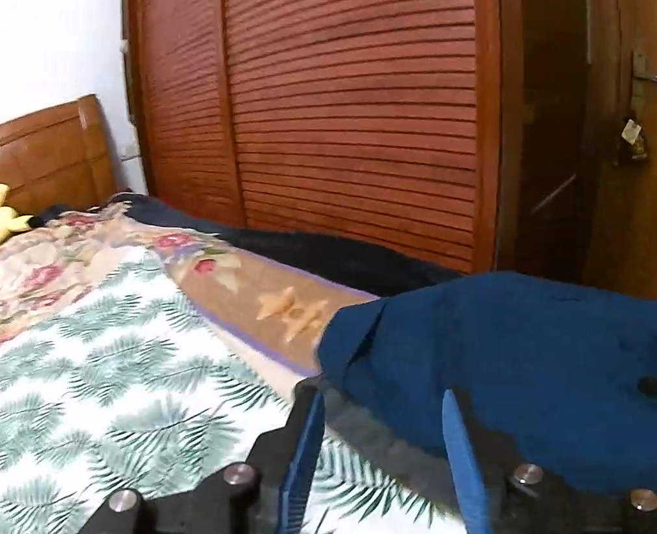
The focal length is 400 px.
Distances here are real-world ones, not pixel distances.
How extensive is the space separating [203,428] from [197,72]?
86.1 centimetres

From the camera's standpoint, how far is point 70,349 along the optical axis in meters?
0.576

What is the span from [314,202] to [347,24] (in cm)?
34.4

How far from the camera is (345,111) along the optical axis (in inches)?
24.89

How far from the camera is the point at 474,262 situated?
0.577 metres

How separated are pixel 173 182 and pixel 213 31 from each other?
56.2 cm

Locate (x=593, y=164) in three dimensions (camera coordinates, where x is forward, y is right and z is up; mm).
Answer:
(811, 648, 272)

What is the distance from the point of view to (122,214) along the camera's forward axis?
3.957 ft

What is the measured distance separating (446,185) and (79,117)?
63.38 inches

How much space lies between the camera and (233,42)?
0.756 metres

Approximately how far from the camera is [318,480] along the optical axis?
1.071 ft

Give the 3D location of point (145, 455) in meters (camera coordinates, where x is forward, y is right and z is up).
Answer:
(0.376, -0.213, -0.203)

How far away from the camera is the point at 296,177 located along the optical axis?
77.7cm

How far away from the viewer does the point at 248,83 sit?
769 mm

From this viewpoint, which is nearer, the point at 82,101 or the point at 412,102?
the point at 412,102

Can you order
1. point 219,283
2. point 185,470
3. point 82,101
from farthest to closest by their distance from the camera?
point 82,101
point 219,283
point 185,470

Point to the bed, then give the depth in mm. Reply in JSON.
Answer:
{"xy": [66, 415], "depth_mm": 439}

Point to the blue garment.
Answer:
(519, 370)

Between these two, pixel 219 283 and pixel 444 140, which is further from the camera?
pixel 219 283
